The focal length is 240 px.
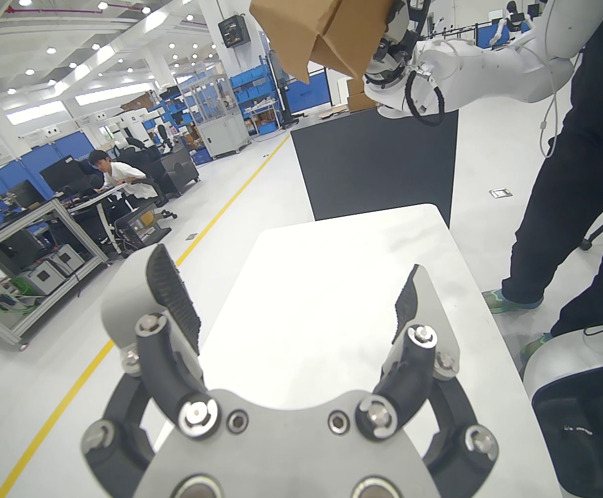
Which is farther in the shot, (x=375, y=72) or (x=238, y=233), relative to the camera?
(x=238, y=233)

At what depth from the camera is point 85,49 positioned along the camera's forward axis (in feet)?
16.935

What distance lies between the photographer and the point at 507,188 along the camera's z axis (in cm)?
183.5

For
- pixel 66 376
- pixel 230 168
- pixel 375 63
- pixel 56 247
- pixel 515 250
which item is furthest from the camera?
pixel 230 168

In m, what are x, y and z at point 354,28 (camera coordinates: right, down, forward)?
(0.043, -0.178, 0.189)

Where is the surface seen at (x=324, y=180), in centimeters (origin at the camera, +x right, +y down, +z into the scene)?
(12.3, -36.8, 129.9)

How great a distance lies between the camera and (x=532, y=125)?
8.483 ft

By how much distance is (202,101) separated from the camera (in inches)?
216.72

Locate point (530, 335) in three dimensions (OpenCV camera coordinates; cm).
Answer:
(96.7, 36.3, 96.9)

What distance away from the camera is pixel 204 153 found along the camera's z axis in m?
5.885

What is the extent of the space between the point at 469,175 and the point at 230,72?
6.537 m

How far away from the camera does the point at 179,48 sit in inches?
237.67

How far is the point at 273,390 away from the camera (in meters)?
0.421

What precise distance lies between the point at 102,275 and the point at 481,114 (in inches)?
210.72

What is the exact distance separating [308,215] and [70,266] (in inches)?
102.04

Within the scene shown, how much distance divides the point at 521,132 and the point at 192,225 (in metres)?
3.908

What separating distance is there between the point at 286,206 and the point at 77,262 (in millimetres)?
2387

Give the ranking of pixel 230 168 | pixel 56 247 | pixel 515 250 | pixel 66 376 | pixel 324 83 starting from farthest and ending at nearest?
1. pixel 324 83
2. pixel 230 168
3. pixel 56 247
4. pixel 66 376
5. pixel 515 250

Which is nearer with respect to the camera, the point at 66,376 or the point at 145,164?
the point at 66,376

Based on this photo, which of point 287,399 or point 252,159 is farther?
point 252,159

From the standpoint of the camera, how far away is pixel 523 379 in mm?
651

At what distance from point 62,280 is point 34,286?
238 mm

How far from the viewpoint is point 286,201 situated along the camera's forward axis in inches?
108.94
